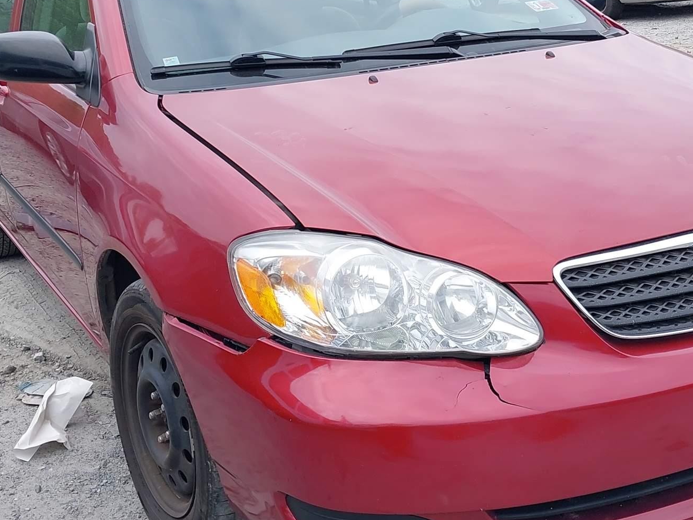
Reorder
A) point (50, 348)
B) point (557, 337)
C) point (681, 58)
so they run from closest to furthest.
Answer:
1. point (557, 337)
2. point (681, 58)
3. point (50, 348)

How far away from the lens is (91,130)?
2857 millimetres

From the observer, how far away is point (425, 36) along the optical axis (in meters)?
3.10

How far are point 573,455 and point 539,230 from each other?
0.43 meters

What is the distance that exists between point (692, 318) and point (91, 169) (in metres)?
1.58

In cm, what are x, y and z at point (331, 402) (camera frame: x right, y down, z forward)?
(-3, 26, 198)

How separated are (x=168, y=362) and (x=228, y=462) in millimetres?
386

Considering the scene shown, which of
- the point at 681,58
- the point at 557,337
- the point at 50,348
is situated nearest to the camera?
the point at 557,337

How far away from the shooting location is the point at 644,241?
6.87ft

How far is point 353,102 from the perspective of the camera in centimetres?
263

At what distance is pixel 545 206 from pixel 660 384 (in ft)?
1.36

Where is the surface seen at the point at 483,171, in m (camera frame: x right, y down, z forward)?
(0.29, -0.19, 2.28)

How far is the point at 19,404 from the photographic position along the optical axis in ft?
12.0

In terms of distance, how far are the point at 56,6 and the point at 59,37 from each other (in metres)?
0.22

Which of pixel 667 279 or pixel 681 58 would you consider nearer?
pixel 667 279

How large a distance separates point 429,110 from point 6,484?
5.42 feet

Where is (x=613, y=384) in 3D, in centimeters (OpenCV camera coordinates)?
(49, 23, 199)

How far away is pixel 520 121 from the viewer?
250 cm

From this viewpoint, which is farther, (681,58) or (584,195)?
(681,58)

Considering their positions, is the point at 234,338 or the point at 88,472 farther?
the point at 88,472

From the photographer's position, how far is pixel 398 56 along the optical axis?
2.96 meters

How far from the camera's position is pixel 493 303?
204 centimetres

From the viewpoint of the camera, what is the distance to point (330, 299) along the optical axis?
2.07 metres
